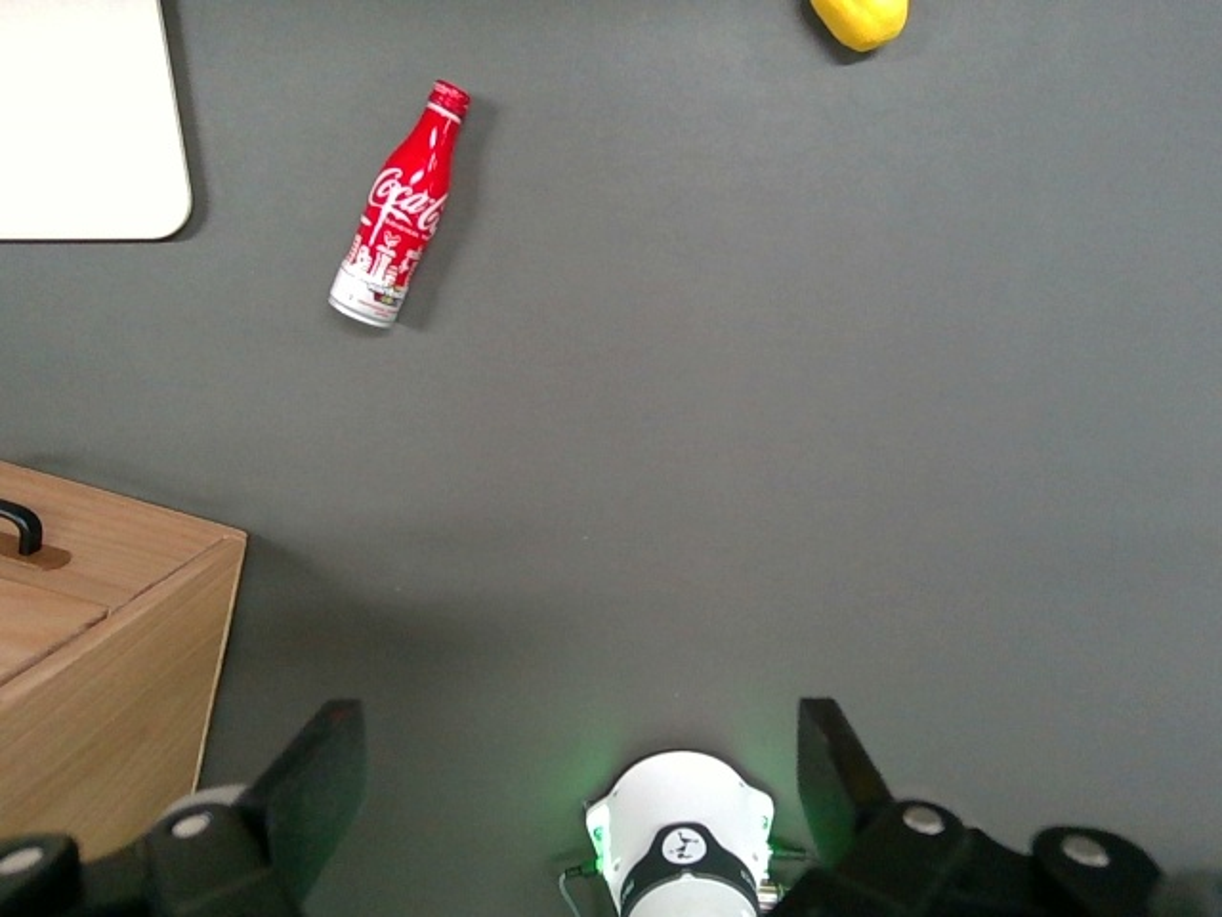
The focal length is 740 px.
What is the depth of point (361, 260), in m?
0.577
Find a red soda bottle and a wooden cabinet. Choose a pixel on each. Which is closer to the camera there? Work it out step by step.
Red soda bottle: at (400, 207), depth ≈ 56.5 cm
Wooden cabinet: at (96, 652), depth ≈ 48.3 cm
Comparison: 48.3 < 56.5
Answer: wooden cabinet
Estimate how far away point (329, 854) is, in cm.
12.2
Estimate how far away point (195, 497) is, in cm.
66.5
